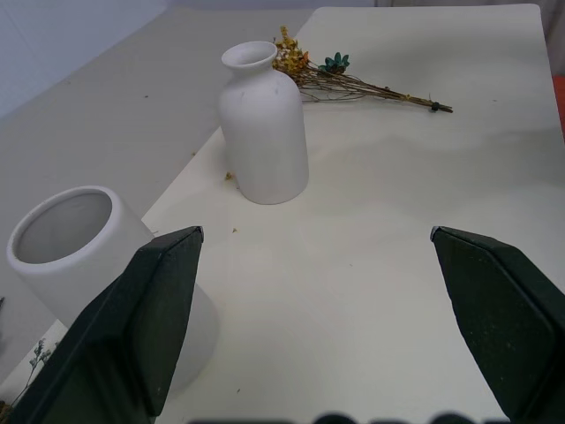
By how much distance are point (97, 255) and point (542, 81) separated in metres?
0.522

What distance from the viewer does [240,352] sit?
25.2 cm

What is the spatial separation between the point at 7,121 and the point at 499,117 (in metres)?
0.703

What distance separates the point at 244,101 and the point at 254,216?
0.115m

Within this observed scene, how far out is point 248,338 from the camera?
0.848 feet

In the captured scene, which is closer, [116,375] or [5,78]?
[116,375]

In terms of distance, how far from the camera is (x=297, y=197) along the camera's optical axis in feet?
1.148

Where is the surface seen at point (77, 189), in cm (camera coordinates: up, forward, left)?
(1.2, 17.2, 10.3)

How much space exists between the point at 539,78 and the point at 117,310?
0.547 metres

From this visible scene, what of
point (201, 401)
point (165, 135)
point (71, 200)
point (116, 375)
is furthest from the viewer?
point (165, 135)

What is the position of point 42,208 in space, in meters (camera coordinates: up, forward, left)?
(0.002, 0.166, 0.117)

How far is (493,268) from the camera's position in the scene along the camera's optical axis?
7.4 centimetres

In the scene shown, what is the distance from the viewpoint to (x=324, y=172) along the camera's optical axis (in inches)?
14.51

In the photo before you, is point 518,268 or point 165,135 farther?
point 165,135

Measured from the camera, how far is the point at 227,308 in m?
0.277

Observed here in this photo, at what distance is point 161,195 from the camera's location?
0.378 meters

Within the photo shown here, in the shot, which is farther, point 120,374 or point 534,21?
point 534,21

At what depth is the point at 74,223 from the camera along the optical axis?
7.00 inches

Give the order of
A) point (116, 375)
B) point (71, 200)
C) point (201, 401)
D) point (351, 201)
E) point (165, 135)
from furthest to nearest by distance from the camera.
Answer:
1. point (165, 135)
2. point (351, 201)
3. point (201, 401)
4. point (71, 200)
5. point (116, 375)

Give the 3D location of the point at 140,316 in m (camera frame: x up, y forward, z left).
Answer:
(-0.019, 0.063, 0.026)

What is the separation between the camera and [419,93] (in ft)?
1.455

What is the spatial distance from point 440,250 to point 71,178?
441mm

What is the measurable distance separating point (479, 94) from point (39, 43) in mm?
681
